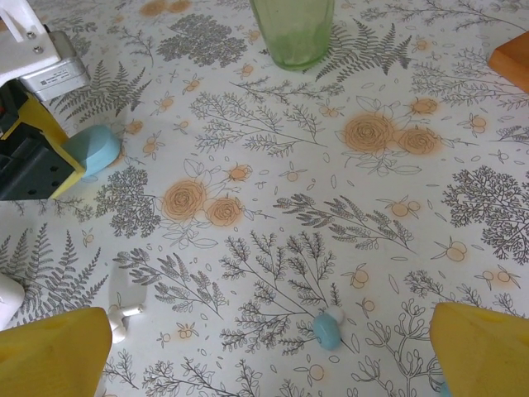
Input: how do i move the hand so it points straight at the green cup, left/right and up/down
Reply in plain English.
Output: The end effector points straight at the green cup after shifting 2.5 centimetres to the right and 8.9 centimetres up.
Input: Which way should the end effector shift to line up with the white earbud located at (116, 314), left or right? Reply in plain English.
Output: To center on the white earbud located at (116, 314), the arm must translate left.
Input: How far in the gripper's pointing direction does the white earbud located at (116, 314) lie beyond the fingertips? Reply in plain English.
Output: Only counting the approach direction, the white earbud located at (116, 314) is forward of the fingertip plane by 11.3 centimetres.
Input: Forward distance along the gripper's pointing direction, fingertips to the green cup? Reply in plain English.
Output: To be level with the green cup, the gripper must still advance 25.3 centimetres.
